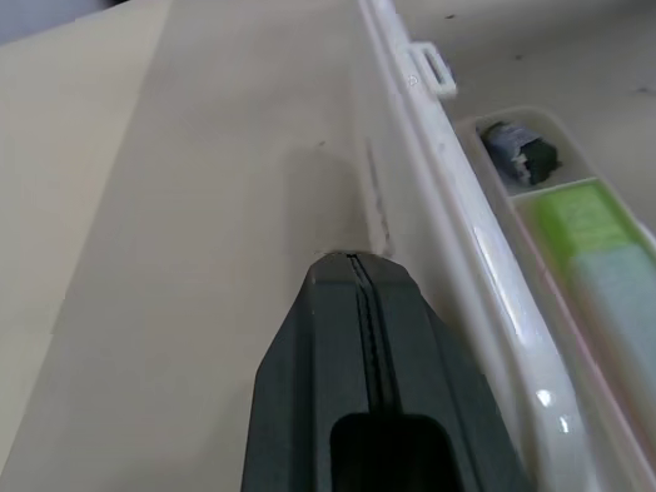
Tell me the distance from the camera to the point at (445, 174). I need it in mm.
The photo places the point at (445, 174) at a depth of 99 mm.

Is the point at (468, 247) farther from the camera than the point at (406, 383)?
yes

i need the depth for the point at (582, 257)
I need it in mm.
In camera coordinates, the point at (582, 257) has a depth of 169 mm.

